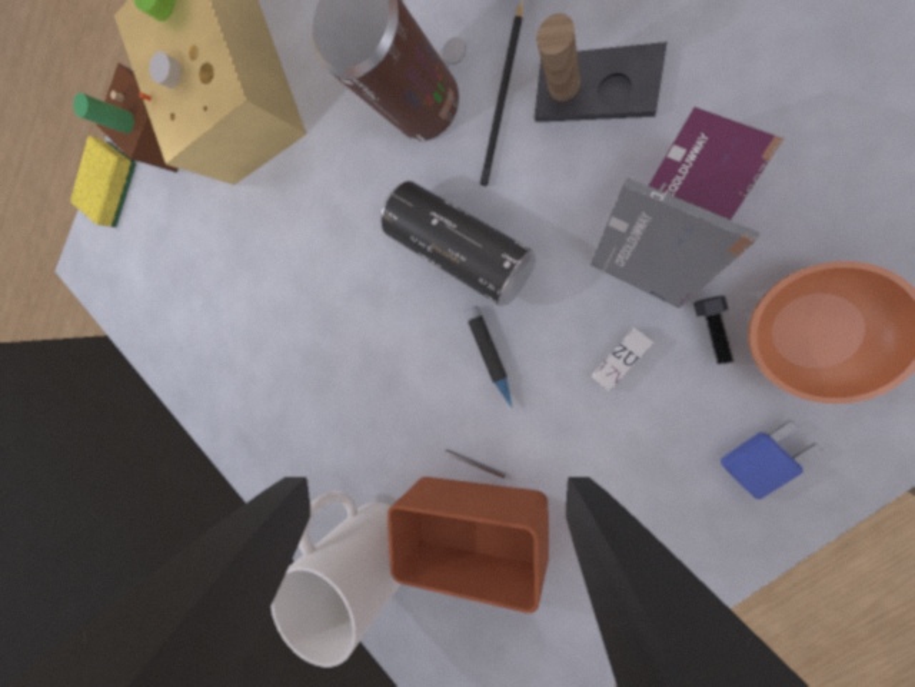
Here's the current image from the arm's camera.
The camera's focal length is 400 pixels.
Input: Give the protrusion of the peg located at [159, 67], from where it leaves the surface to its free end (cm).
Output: 1.1
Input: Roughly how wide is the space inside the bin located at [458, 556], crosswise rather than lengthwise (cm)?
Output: 6.8
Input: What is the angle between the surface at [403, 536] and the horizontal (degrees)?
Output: 90
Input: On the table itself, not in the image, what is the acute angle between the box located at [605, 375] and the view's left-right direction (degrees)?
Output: 53
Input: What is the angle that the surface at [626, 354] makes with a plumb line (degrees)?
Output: 89
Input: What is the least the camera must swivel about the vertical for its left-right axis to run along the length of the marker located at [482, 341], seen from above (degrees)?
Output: 66
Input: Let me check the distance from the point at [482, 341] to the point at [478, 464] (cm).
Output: 12.1
